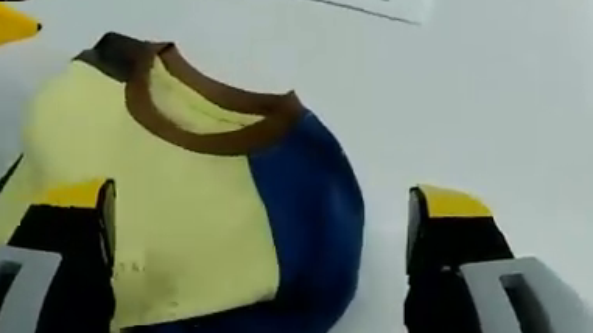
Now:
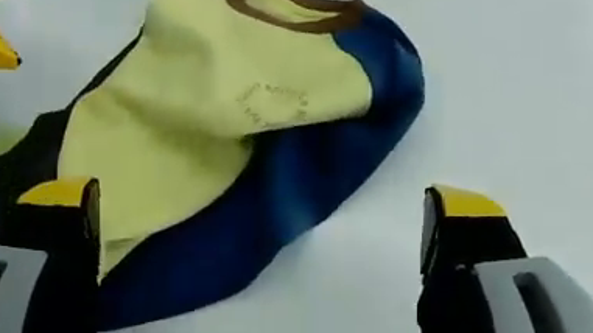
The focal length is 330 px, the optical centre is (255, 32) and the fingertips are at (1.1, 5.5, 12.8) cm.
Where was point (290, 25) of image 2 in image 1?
[193, 142]
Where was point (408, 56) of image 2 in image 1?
[345, 207]
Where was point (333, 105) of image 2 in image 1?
[220, 293]
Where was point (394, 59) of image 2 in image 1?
[323, 213]
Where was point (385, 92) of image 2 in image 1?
[300, 273]
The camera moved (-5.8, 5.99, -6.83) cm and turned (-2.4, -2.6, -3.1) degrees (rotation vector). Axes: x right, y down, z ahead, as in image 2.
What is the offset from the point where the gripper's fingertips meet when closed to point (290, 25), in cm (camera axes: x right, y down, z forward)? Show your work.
Match in image 1: (193, 142)
Lens distortion: small
Without the rotation = (193, 142) rotated by (2.4, 2.6, 3.1) degrees = (204, 123)
Disparity in y = 123 - 25 = 98 px
Pixels from centre = 123 - 32 = 91 px
Depth = (focal length * move down - pixels from centre * move ahead) / disparity = (330 * 5.99 - 91 * (-6.83)) / 98 = (1976.7 - (-621.53)) / 98 = 2598.23 / 98 = 26.5 cm
Right of the camera = (x - centre x) * depth / focal length = (290 - 255) * 26.5 / 330 = 2.8 cm
Down from the camera = (y - centre y) * depth / focal length = (25 - 32) * 26.5 / 330 = -0.6 cm
From the fingertips = (right, down, depth) - fingertips = (2.8, -0.6, 26.5) - (1.1, 5.5, 12.8) = (1.7, -6.1, 13.7) cm
Would closing now pinch that exact spot? no
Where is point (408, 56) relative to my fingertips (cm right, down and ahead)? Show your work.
Match in image 1: (345, 207)
Lens distortion: too large to triangulate
Depth ~ 19.9 cm
Right of the camera ~ 10.0 cm
Down from the camera ~ 1.6 cm
From the fingertips = (right, down, depth) - fingertips = (10.0, 1.6, 19.9) - (1.1, 5.5, 12.8) = (8.9, -3.9, 7.1) cm
Would closing now pinch that exact spot? no
